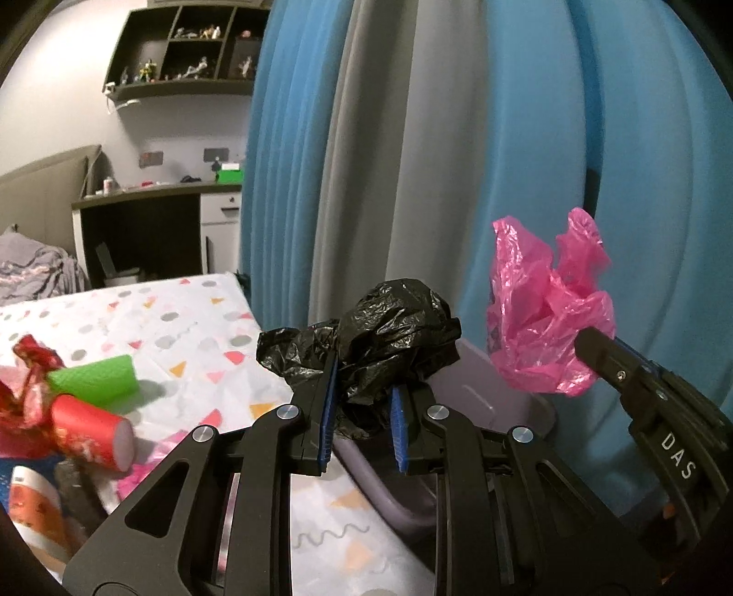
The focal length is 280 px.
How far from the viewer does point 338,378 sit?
10.6 centimetres

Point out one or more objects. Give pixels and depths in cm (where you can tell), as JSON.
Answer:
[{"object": "patterned sheet", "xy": [183, 321], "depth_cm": 37.1}, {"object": "pink bag", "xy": [545, 312], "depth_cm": 15.9}, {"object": "grey bin", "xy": [485, 394], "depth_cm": 32.9}, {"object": "red tube", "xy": [89, 435]}, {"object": "small pot", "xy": [32, 504]}, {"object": "crumpled black plastic bag", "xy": [389, 334], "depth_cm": 10.9}]

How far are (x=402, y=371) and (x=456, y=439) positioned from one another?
0.04 meters

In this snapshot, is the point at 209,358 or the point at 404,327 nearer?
the point at 404,327

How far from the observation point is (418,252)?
1.216 ft

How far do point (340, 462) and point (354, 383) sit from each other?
0.16 m

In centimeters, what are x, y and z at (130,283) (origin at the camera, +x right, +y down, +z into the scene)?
(-123.2, -5.0, 109.4)

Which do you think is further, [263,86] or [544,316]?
[263,86]

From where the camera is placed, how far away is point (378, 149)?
0.38 m

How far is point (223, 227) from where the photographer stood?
1.17 meters

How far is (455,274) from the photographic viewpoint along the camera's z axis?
14.72 inches

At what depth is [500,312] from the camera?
0.16m

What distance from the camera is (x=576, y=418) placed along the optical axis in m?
0.21

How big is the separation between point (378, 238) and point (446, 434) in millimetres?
379

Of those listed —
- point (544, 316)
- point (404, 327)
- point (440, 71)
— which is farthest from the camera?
point (440, 71)

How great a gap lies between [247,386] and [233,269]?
114.3 centimetres

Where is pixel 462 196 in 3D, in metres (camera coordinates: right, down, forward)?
(0.127, -0.124, 0.331)

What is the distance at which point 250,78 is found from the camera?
1170 millimetres
